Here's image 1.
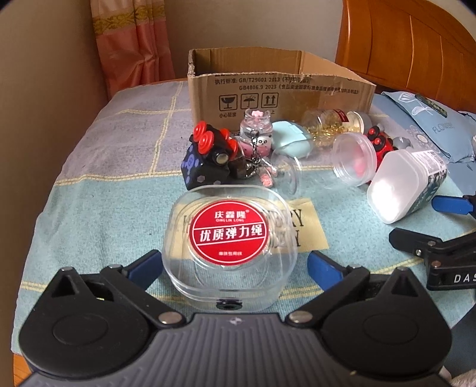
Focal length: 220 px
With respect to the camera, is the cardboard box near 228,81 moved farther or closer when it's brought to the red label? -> Closer
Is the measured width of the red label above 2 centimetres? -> Yes
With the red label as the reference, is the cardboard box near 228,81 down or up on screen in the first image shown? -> Up
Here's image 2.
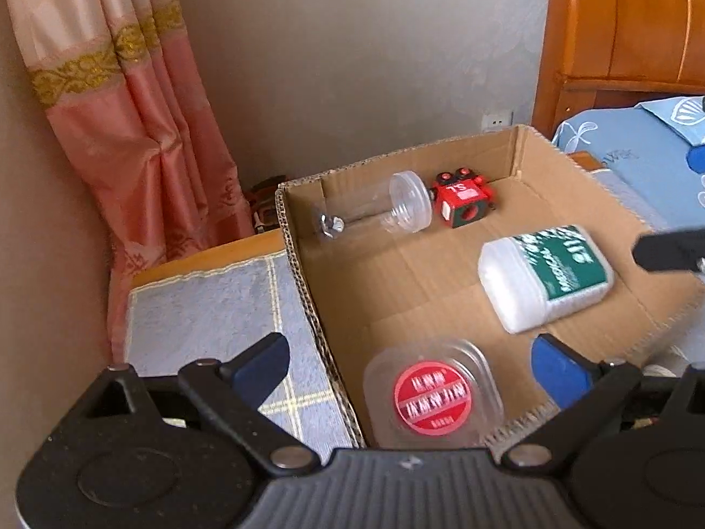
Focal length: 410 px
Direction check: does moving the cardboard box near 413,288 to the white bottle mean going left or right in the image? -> Right
